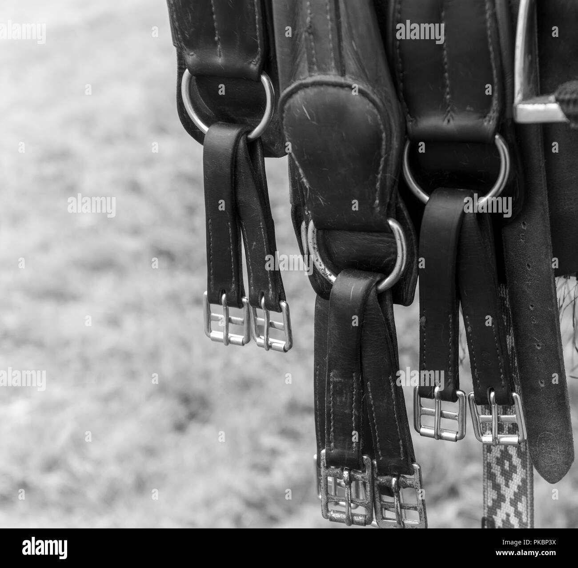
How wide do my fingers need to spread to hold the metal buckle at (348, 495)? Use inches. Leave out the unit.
1.4
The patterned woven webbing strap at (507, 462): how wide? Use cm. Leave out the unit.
3.2
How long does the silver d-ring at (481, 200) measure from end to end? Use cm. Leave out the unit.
6.2
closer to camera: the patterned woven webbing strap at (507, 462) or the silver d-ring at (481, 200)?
silver d-ring
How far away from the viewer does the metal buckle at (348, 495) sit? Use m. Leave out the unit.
0.739
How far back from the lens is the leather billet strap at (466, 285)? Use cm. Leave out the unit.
69.9
